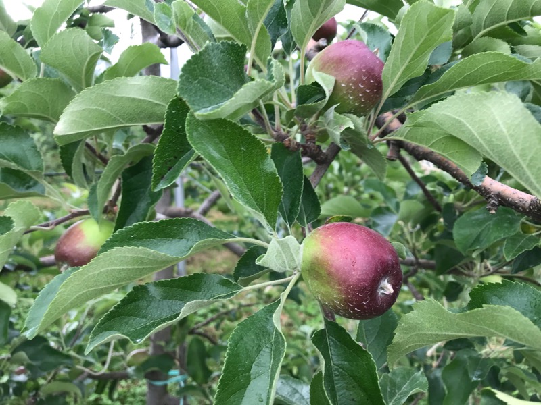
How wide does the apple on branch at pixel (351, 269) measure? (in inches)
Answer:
About 1.6 inches.
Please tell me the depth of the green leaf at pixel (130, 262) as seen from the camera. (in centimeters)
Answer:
About 28.5 centimeters.
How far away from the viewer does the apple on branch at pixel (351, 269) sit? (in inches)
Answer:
About 11.6 inches.
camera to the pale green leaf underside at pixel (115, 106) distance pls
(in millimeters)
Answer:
About 314 millimeters.
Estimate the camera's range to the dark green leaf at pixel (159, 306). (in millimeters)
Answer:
About 303 millimeters.
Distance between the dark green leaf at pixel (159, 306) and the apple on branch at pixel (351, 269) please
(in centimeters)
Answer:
About 8.7 centimeters.
